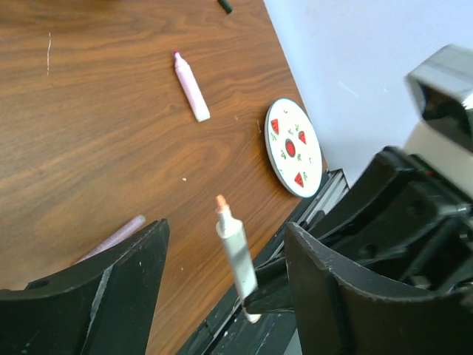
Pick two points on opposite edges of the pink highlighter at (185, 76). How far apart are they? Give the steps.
Real size ~ 10.4 cm
Edges: (174, 50), (205, 120)
Size in pixels = sqrt((205 - 174)**2 + (120 - 50)**2) = 77 px
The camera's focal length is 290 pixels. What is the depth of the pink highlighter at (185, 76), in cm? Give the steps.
Distance from the camera = focal length * real size / size in pixels = 290 * 10.4 / 77 = 39.2 cm
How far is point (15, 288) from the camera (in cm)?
22.5
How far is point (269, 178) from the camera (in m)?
0.53
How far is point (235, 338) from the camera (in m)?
0.38
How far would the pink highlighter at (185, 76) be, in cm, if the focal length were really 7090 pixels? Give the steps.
Distance from the camera = focal length * real size / size in pixels = 7090 * 10.4 / 77 = 957.6 cm
